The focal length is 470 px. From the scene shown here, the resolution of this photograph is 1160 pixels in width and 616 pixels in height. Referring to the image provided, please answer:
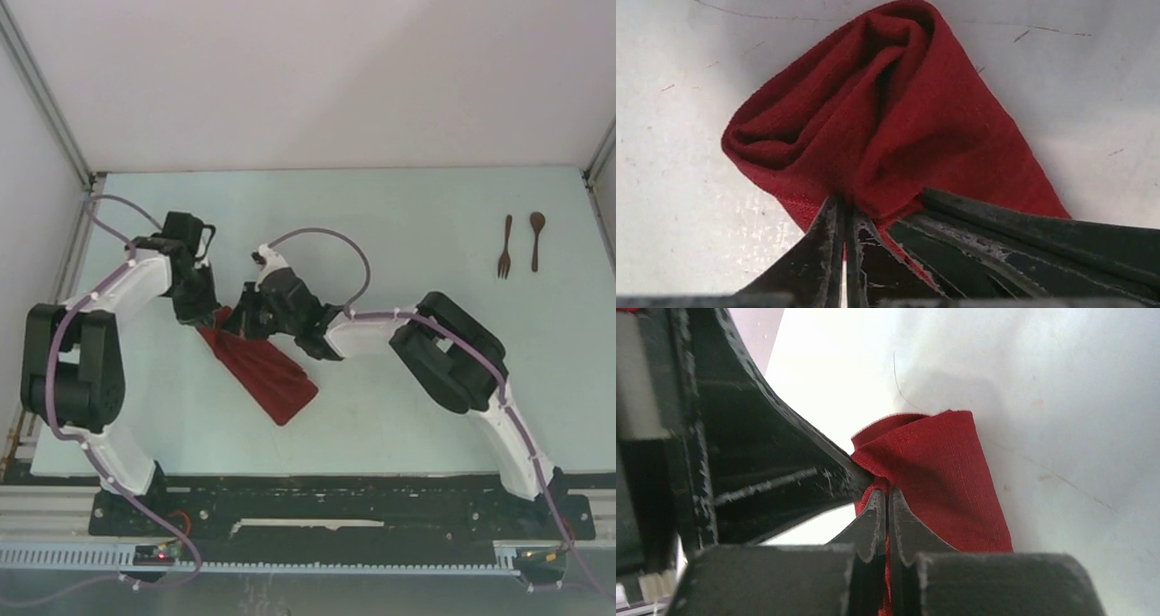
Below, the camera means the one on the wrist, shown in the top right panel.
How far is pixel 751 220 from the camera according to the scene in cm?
19.9

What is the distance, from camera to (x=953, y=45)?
151 mm

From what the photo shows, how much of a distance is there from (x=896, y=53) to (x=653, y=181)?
10.8cm

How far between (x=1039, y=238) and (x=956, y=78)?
0.177 feet

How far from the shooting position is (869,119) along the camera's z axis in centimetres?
13.9

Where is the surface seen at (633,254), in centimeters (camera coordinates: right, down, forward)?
(-11.1, 4.4, 19.6)

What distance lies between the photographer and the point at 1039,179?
201 mm

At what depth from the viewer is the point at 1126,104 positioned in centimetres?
20.7

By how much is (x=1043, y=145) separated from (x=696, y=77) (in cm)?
14.5

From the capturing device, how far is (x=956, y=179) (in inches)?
6.59

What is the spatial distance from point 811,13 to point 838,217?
0.070 metres

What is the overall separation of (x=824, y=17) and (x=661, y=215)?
10.6 cm

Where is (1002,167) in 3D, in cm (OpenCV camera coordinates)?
(4.3, 0.5, 18.2)

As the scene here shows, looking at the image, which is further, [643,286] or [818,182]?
[643,286]

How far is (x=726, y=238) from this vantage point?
7.92 inches

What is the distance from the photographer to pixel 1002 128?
17.5cm

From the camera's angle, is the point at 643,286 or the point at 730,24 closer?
the point at 730,24

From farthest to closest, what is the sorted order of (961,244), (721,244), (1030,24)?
1. (721,244)
2. (1030,24)
3. (961,244)

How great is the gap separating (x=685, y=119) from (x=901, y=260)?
0.354ft

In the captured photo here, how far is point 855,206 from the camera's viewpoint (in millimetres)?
136

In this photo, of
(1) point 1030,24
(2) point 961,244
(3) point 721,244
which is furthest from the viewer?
(3) point 721,244

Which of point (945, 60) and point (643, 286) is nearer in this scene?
point (945, 60)

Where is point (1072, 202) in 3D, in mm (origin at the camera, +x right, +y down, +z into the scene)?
(90, 23, 236)
